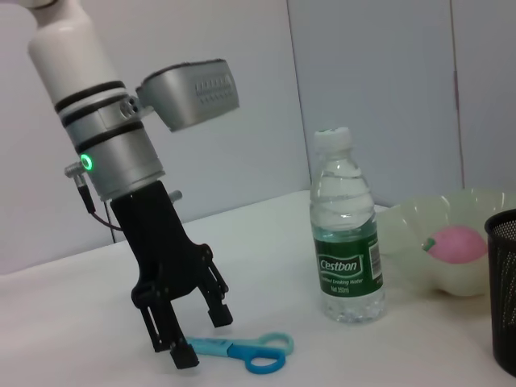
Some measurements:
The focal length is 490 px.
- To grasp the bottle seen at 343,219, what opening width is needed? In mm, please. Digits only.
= 57
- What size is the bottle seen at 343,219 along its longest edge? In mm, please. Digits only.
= 176
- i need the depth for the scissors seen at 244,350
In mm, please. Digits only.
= 424
